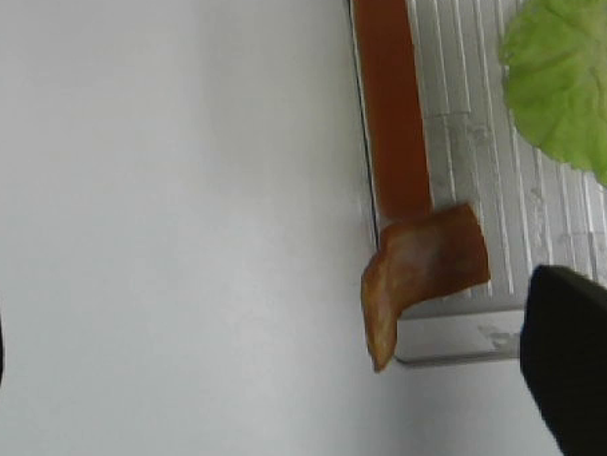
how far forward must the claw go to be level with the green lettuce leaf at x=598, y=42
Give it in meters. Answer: ~0.214 m
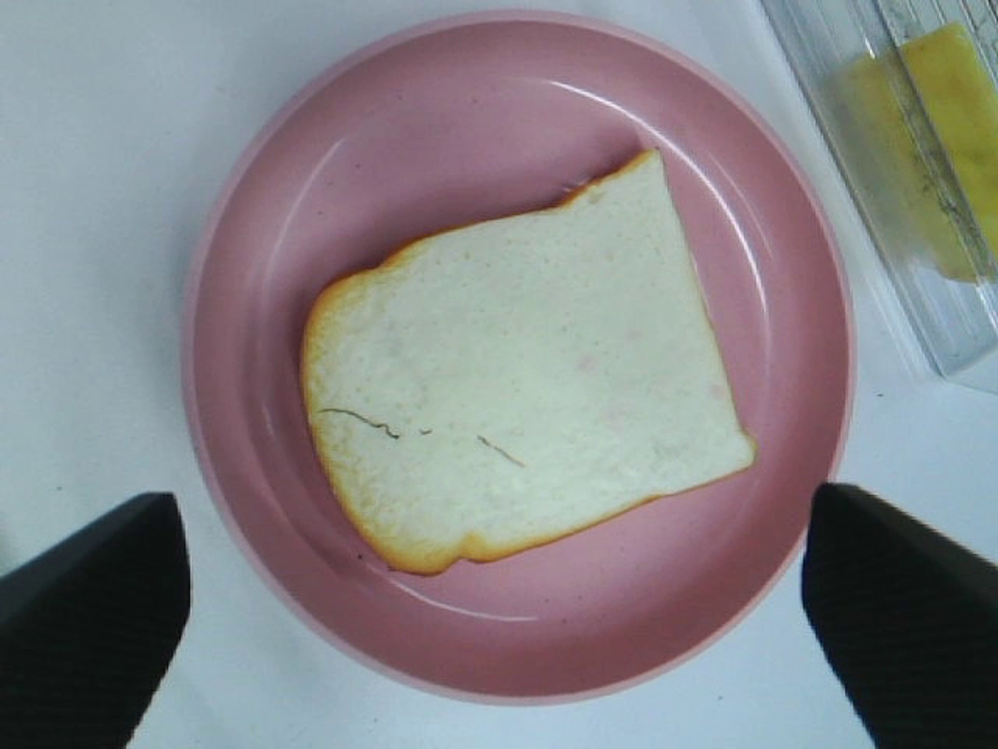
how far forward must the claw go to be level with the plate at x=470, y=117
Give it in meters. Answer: ~0.154 m
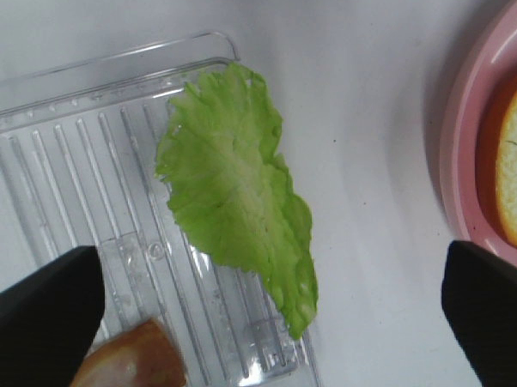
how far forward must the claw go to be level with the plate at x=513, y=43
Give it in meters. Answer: ~0.127 m
